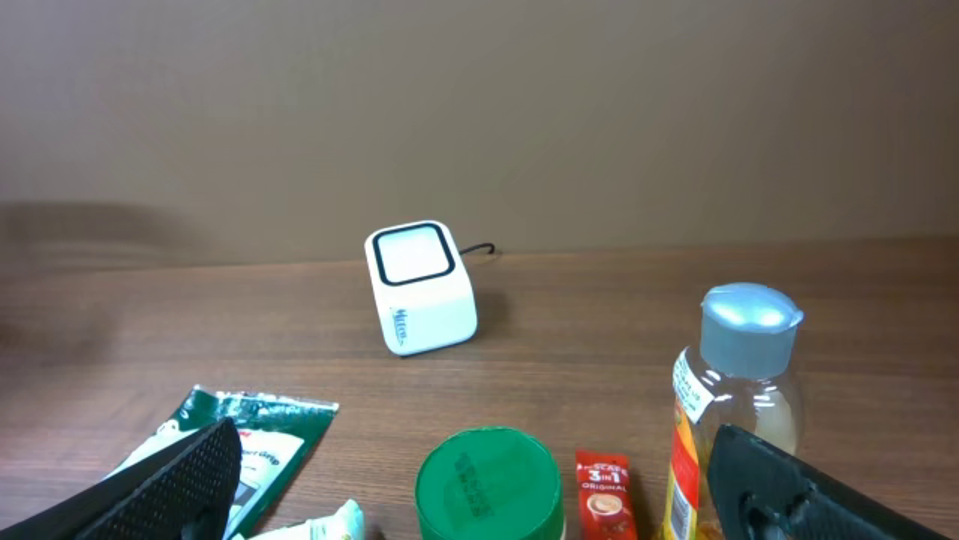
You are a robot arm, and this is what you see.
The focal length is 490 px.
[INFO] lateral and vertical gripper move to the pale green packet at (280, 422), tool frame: left 16 cm, then down 20 cm
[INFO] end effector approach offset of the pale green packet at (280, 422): 23 cm
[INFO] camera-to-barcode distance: 22 cm
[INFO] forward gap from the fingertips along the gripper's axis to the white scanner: 34 cm
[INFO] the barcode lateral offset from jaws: right 9 cm
